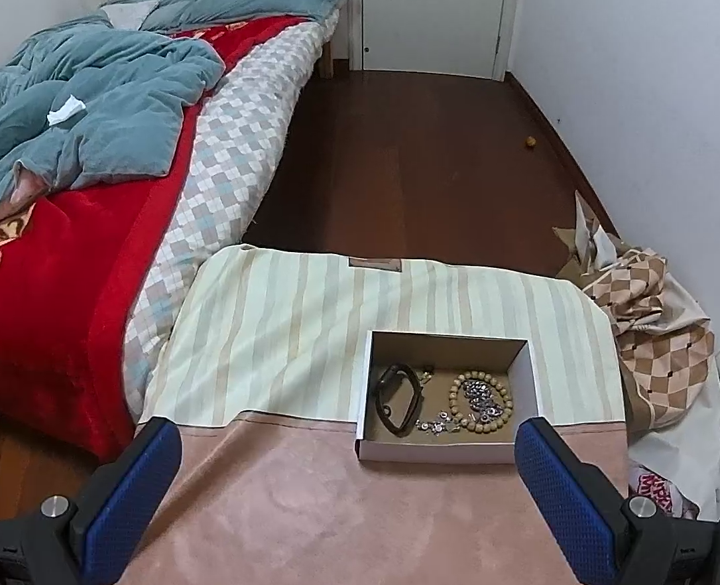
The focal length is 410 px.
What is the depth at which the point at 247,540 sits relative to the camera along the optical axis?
337 mm

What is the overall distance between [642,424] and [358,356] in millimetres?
633

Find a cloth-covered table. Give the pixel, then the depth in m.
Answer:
(290,515), 0.358 m

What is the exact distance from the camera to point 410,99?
1.878 meters

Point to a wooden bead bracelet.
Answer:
[502, 405]

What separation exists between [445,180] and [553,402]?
115.3cm

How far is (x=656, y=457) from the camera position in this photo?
635mm

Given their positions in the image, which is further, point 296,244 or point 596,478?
point 296,244

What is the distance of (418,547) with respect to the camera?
13.35 inches

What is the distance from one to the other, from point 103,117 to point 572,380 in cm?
89.9

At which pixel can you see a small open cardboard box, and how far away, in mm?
[532, 382], 382 mm

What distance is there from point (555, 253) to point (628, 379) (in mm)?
643

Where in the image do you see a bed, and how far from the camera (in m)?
(32, 223), 0.557 m

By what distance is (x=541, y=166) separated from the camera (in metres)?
1.543

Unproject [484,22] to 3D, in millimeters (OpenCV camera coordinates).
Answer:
(708, -1513, 1840)

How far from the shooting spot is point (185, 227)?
22.89 inches

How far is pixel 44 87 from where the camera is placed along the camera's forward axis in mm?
694

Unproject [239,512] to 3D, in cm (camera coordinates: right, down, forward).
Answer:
(-12.1, 22.1, 35.4)

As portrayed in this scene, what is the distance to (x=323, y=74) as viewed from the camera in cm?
205.7

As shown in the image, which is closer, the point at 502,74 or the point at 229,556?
the point at 229,556

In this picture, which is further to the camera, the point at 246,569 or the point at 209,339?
the point at 209,339

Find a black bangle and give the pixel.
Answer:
(396, 402)
